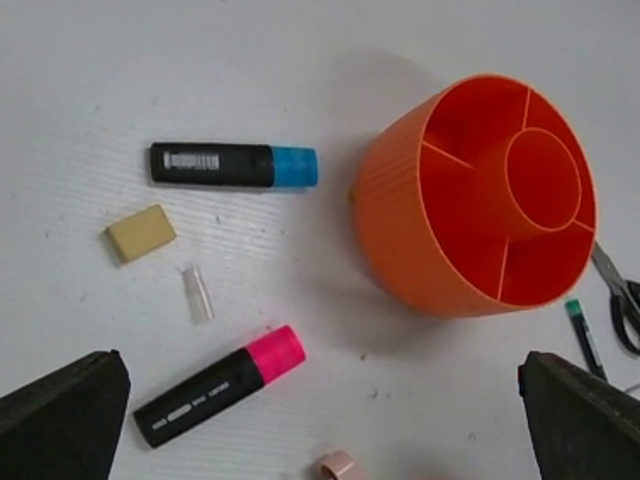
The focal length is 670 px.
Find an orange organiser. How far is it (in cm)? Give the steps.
Pixel: (474, 202)
Edge pixels: (449, 89), (498, 312)
Apparent size = √((498 − 449)² + (312 − 89)²) = 228 px
Real size ≈ 14.1 cm
Distance from the camera = focal length × real size / apparent size = 670 × 14.1 / 228 = 41.4 cm
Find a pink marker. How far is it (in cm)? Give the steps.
Pixel: (248, 368)
Edge pixels: (141, 431), (300, 339)
Apparent size = √((300 − 141)² + (431 − 339)²) = 184 px
Real size ≈ 10.5 cm
Distance from the camera = focal length × real size / apparent size = 670 × 10.5 / 184 = 38.2 cm
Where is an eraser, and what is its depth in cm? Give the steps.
Pixel: (146, 231)
Edge pixels: (114, 247), (168, 220)
Apparent size = √((168 − 114)² + (247 − 220)²) = 60 px
Real size ≈ 3.3 cm
Distance from the camera = focal length × real size / apparent size = 670 × 3.3 / 60 = 36.9 cm
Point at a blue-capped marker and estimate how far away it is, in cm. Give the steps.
Pixel: (177, 163)
Edge pixels: (149, 162), (315, 168)
Apparent size = √((315 − 149)² + (168 − 162)²) = 166 px
Real size ≈ 10.3 cm
Distance from the camera = focal length × real size / apparent size = 670 × 10.3 / 166 = 41.6 cm
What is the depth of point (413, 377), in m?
0.462
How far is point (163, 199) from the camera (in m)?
0.390
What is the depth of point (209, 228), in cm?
40.2
